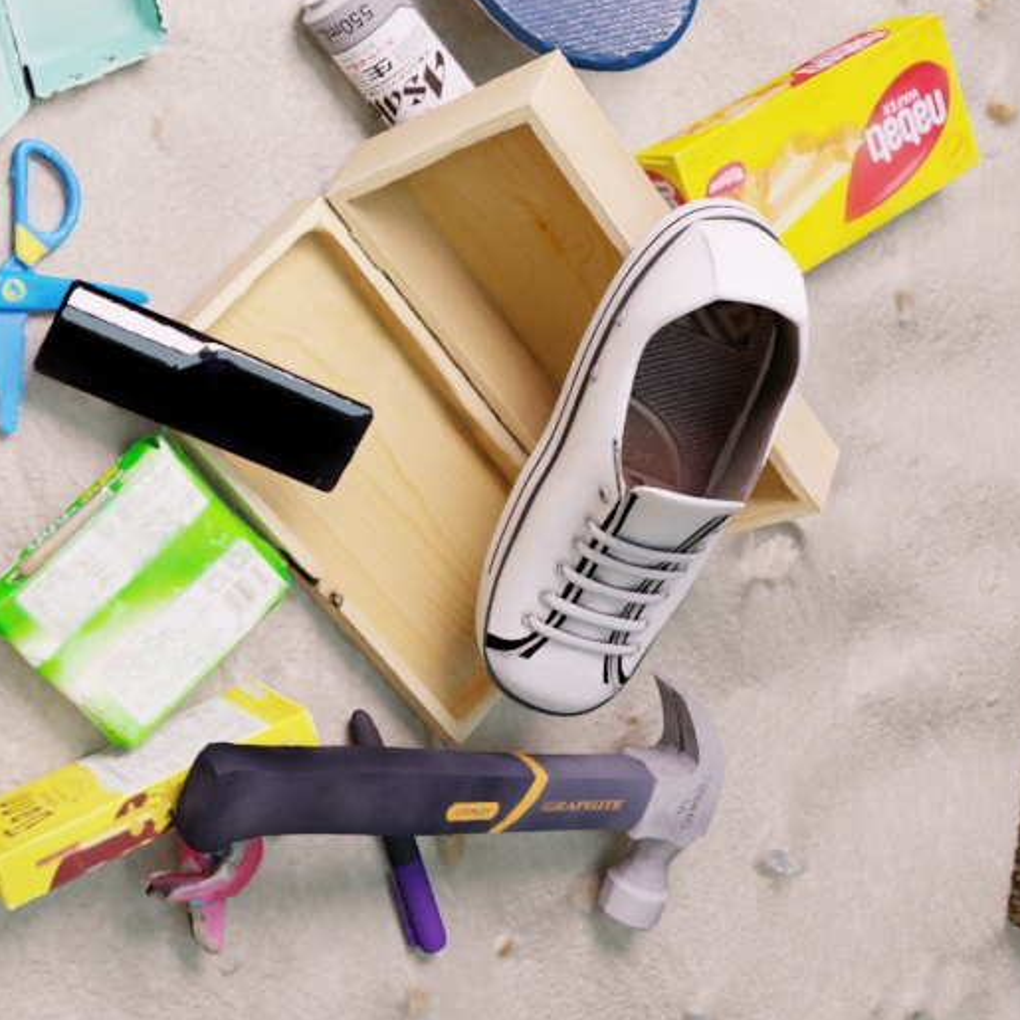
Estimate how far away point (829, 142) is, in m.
0.95
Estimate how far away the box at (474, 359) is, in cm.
85.0
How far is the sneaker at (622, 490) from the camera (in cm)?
77.4
